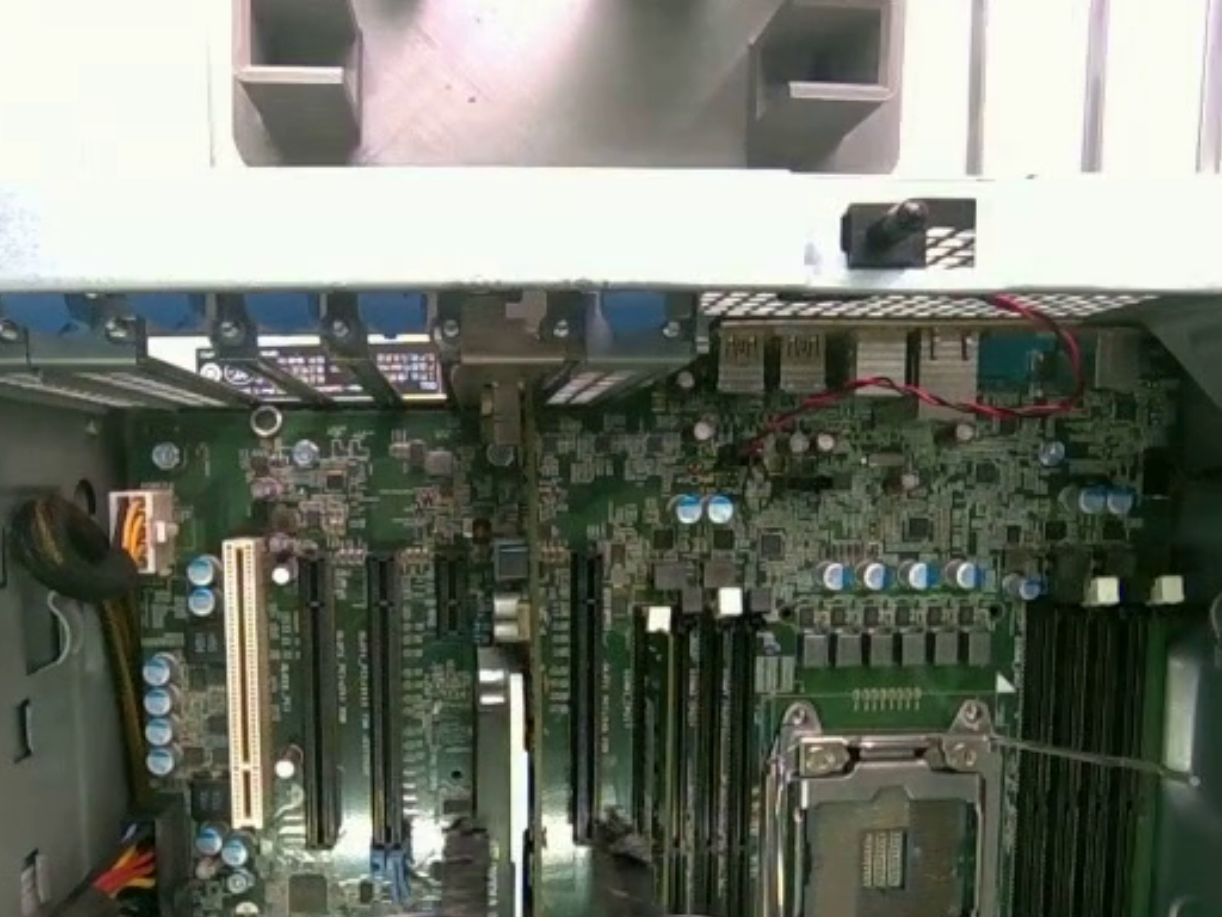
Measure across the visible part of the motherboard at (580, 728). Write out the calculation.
Physical size ≈ 27.2 cm
Edges: (148, 759), (1024, 697)
Apparent size = √((1024 - 148)² + (759 - 697)²) = 878 px
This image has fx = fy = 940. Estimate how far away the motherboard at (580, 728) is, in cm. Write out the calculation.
Depth = focal length × physical size / apparent size = 940 × 27.2 / 878 = 29.1 cm
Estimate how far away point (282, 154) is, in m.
0.288
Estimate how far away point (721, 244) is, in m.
0.133
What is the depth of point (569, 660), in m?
0.289
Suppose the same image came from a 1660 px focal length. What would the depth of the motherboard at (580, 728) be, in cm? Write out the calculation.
Depth = focal length × physical size / apparent size = 1660 × 27.2 / 878 = 51.4 cm
